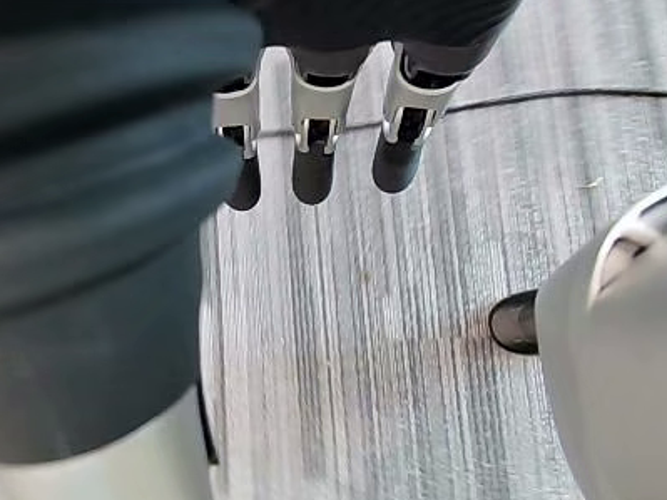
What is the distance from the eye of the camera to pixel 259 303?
0.613 m

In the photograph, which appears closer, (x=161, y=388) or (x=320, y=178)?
(x=161, y=388)

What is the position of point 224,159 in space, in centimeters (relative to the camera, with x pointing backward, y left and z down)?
(-6.5, 1.4, -1.2)

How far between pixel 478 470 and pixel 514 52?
1.435 ft

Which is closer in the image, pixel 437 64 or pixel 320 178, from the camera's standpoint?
pixel 437 64

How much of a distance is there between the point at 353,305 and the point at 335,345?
0.167ft

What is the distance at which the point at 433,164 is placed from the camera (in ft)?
1.875

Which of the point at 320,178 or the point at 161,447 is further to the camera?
the point at 320,178

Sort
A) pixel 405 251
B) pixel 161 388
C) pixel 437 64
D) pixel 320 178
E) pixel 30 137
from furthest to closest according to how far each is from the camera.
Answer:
pixel 405 251 > pixel 320 178 > pixel 437 64 > pixel 161 388 > pixel 30 137

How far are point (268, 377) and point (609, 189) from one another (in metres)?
0.413

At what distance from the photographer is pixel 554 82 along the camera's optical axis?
0.550 metres

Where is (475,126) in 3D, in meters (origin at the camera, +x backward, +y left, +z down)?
(-0.565, -0.151, -0.133)

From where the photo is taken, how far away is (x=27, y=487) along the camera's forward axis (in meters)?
0.060

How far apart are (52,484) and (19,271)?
0.094 ft

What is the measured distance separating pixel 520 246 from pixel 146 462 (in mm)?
528

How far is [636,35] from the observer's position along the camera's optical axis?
537 millimetres

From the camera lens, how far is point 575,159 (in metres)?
0.541

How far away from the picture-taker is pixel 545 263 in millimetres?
540

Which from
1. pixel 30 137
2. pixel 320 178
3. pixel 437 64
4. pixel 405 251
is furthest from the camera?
pixel 405 251

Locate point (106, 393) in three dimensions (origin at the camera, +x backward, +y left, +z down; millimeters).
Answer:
(-60, 28, 18)

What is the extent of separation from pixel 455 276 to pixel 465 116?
17.4 cm

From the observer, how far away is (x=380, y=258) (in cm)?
58.0

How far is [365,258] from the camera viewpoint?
0.584 m
